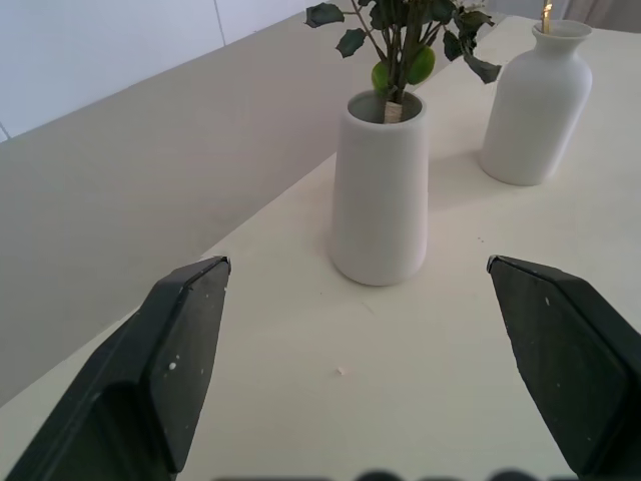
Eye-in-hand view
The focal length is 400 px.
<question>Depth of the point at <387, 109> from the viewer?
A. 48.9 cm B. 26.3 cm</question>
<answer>B</answer>
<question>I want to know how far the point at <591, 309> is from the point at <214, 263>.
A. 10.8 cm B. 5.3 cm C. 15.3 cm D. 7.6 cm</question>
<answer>D</answer>
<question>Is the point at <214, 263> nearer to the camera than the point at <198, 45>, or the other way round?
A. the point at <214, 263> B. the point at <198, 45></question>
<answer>A</answer>
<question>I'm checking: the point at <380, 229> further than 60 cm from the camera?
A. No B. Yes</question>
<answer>A</answer>
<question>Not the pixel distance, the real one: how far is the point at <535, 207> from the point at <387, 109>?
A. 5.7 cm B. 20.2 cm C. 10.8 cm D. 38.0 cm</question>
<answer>B</answer>
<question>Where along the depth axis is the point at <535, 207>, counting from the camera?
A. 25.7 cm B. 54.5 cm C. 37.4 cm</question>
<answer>C</answer>
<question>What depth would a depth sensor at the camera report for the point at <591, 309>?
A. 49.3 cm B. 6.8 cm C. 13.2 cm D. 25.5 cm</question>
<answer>B</answer>
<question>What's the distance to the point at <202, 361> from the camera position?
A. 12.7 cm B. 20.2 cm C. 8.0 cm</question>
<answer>C</answer>
